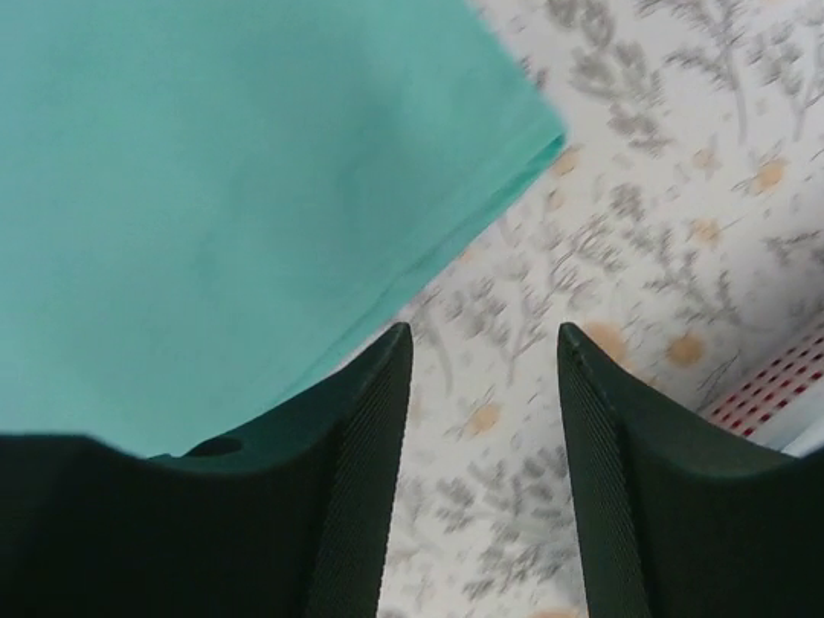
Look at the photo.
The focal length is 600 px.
[request] Is the teal cloth at <263, 118> positioned less than 71 mm from the arm's fingertips?
[reply] no
